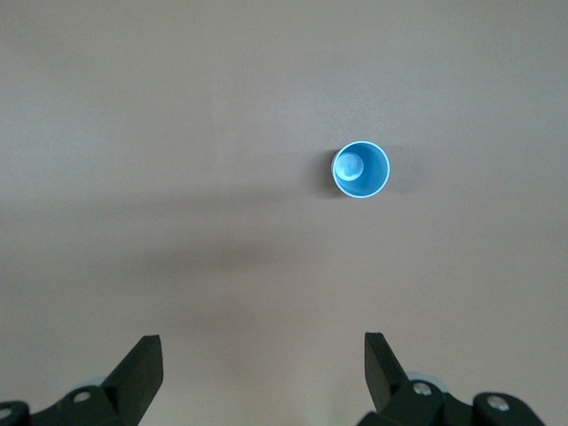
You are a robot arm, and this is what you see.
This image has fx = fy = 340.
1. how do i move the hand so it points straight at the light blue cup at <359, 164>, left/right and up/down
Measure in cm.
13.6 cm to the right / 9.4 cm up
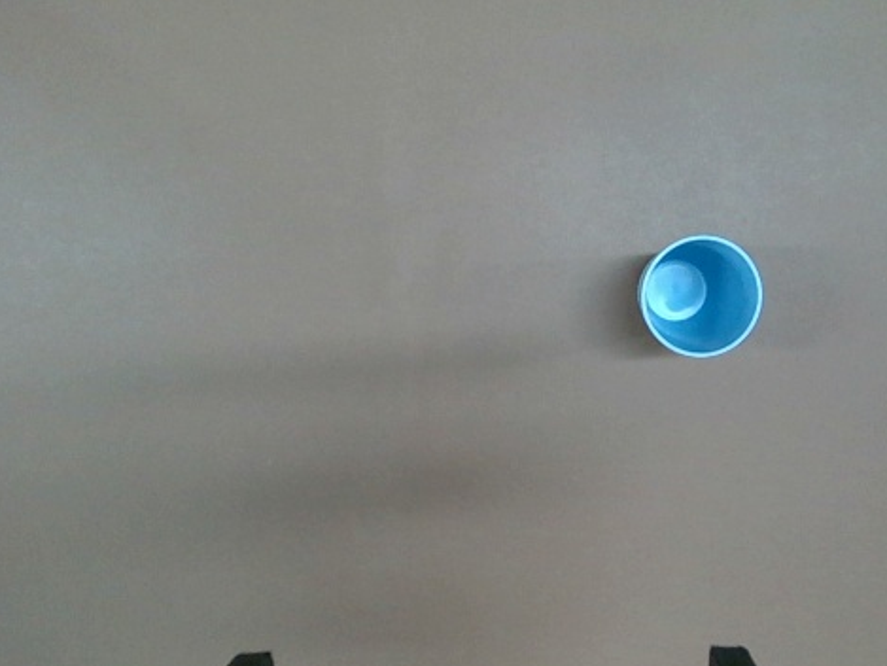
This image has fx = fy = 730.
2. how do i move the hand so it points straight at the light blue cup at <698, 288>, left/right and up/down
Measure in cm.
13.7 cm to the right / 9.4 cm up
